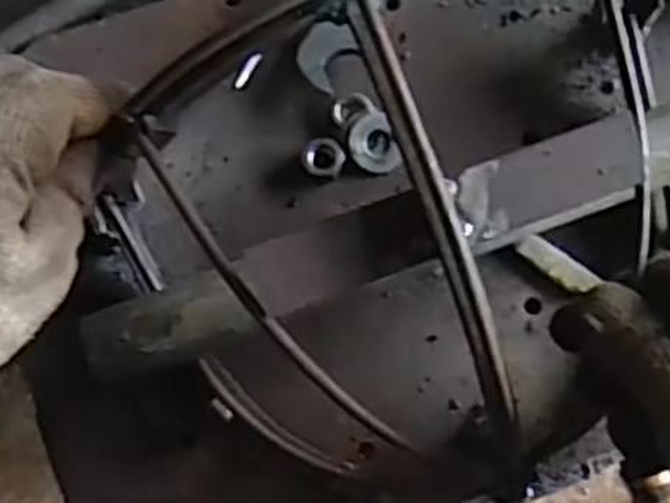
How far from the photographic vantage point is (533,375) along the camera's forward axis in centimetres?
39.1

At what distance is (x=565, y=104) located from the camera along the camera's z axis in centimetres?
41.7

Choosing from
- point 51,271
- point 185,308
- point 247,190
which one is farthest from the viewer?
point 247,190

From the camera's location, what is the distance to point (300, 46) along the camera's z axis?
1.375 ft

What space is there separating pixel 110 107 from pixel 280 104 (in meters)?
0.11

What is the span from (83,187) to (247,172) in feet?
0.34

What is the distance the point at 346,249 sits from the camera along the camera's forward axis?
0.31 meters

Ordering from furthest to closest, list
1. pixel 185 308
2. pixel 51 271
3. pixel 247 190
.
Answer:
1. pixel 247 190
2. pixel 185 308
3. pixel 51 271

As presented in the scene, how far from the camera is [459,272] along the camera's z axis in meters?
0.29

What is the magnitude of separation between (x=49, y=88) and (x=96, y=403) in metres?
0.15

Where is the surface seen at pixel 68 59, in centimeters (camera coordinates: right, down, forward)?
(-13.2, -9.5, 43.7)

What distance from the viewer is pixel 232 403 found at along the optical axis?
37.4 cm

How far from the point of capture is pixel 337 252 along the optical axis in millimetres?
308

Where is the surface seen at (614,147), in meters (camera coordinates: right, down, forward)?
(0.099, -0.037, 0.317)

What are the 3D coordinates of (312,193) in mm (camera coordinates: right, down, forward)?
(-10, -27, 413)

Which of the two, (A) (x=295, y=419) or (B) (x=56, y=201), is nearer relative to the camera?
(B) (x=56, y=201)

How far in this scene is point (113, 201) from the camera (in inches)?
15.14

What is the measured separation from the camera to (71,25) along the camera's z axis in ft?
1.47

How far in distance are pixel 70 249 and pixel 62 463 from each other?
0.11 meters

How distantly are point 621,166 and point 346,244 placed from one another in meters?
0.10

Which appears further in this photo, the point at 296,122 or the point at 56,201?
the point at 296,122

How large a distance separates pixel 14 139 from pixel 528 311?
22.9 cm
